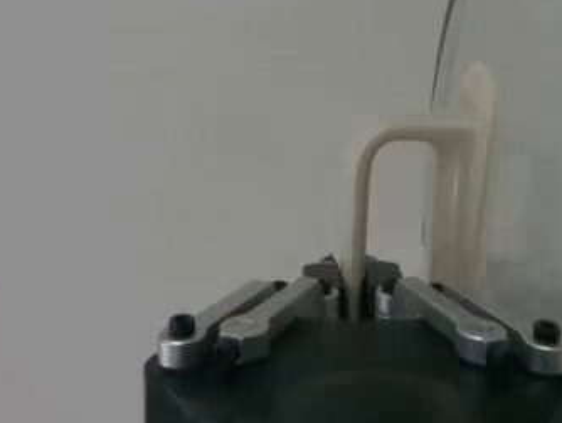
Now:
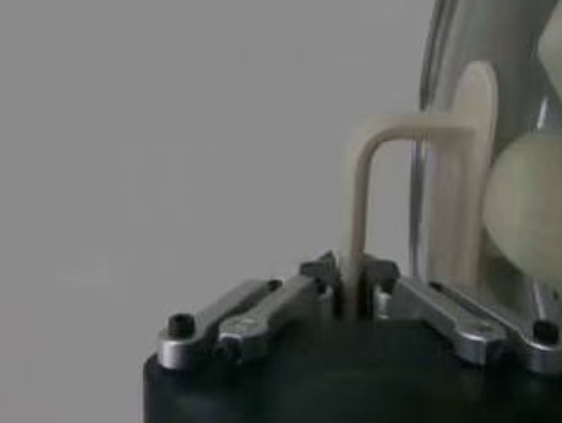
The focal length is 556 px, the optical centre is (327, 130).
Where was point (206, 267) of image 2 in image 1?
out of view
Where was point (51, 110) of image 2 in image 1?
out of view
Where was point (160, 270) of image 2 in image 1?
out of view
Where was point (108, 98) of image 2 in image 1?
out of view
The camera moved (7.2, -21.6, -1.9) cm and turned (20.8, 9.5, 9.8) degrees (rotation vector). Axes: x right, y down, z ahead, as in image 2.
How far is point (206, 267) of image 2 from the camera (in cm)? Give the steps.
Same point in image 1: out of view, so can't triangulate
Depth by eye ≈ 50.7 cm
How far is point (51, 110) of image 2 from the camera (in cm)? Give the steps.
Same point in image 1: out of view, so can't triangulate
Depth by eye ≈ 47.2 cm
